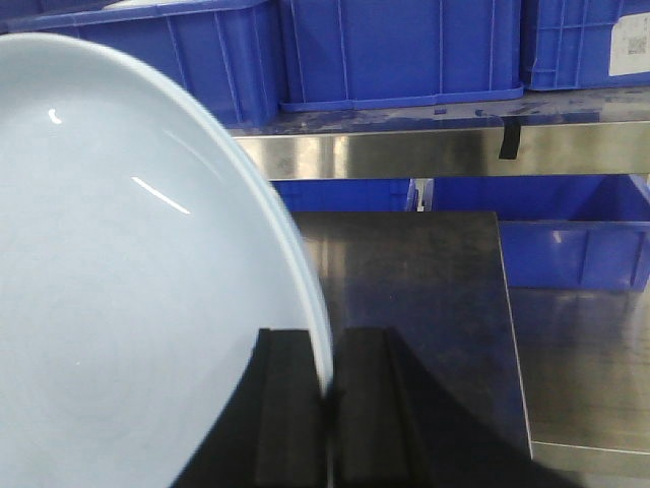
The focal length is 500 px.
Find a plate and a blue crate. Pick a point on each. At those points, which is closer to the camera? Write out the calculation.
Plate: at (152, 251), depth ≈ 15.0 cm
Blue crate: at (358, 53), depth ≈ 71.6 cm
Comparison: 15.0 < 71.6
Answer: plate
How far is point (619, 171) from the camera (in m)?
0.536
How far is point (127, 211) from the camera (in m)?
0.150
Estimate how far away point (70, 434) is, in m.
0.156
